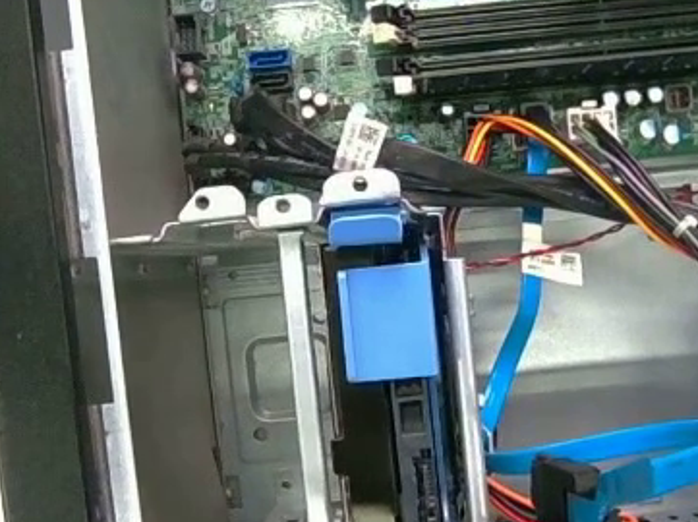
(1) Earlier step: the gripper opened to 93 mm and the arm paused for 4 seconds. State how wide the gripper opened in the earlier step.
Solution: 93 mm
(2) Say how much deeper the surface at column 265, row 294 sits than the surface at column 461, row 345. Give it in centimeters. Return JSON.
Solution: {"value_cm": 14.6}
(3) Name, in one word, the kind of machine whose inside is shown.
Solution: Computer
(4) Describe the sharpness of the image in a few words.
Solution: Slightly soft and blurry
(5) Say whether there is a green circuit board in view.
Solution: Yes, a green circuit board is in view.
